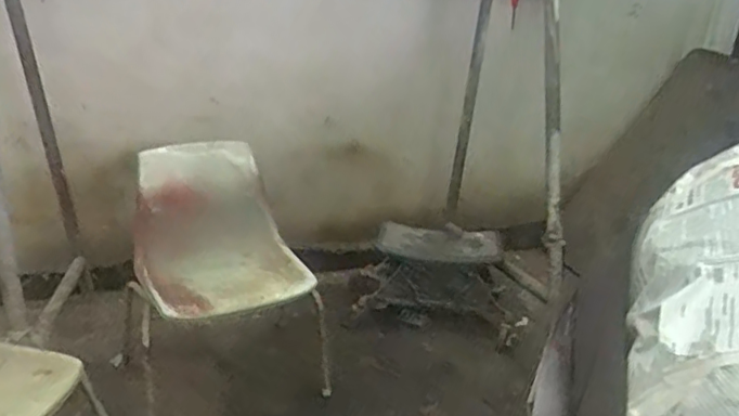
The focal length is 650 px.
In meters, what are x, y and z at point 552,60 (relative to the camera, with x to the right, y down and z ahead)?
(0.640, -0.518, 2.273)

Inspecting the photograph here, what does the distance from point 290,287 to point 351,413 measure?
510mm

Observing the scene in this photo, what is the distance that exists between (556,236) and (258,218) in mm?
960

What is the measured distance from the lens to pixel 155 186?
1851mm

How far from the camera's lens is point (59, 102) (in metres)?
2.33

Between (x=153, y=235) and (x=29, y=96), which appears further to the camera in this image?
(x=29, y=96)

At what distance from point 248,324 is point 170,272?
15.86 inches

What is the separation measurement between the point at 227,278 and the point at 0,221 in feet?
2.01

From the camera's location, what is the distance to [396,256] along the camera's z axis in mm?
2421

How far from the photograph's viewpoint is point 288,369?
2135 mm

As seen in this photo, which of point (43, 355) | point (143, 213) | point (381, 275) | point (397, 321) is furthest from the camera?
point (381, 275)

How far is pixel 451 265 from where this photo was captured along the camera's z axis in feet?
7.58

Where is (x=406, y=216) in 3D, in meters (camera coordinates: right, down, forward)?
(0.162, 0.035, 2.811)

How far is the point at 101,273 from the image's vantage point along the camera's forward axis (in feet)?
8.22

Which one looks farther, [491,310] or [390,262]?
[390,262]

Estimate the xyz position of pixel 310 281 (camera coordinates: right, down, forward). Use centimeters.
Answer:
(-17.3, 21.5, 190.4)

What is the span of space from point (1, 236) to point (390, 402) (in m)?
1.23

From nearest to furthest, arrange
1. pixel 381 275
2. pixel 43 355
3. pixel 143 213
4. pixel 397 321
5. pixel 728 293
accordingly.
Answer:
pixel 728 293
pixel 43 355
pixel 143 213
pixel 397 321
pixel 381 275

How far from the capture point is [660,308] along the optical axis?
1.938ft

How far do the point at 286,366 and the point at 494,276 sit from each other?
804 mm

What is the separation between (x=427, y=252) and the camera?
7.845 ft

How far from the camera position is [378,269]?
2.61m

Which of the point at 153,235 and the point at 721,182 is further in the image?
the point at 153,235
